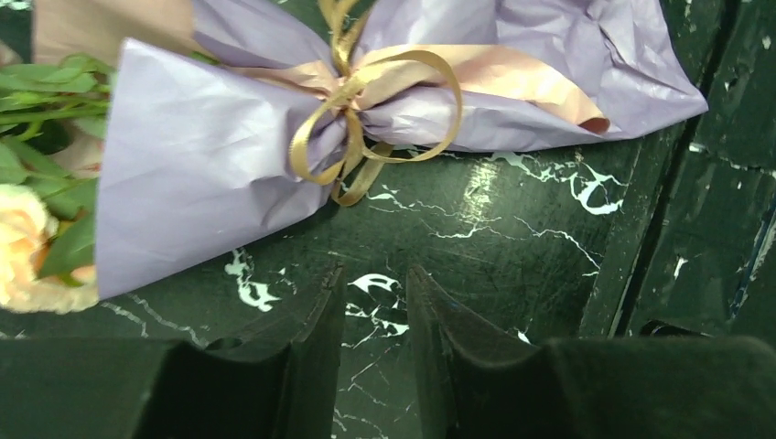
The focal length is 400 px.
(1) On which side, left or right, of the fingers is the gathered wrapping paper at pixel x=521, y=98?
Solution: right
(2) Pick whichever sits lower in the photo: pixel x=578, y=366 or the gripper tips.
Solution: pixel x=578, y=366
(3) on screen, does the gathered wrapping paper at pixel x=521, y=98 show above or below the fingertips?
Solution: above
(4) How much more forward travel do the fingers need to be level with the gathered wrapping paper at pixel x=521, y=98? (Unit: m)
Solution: 0.091
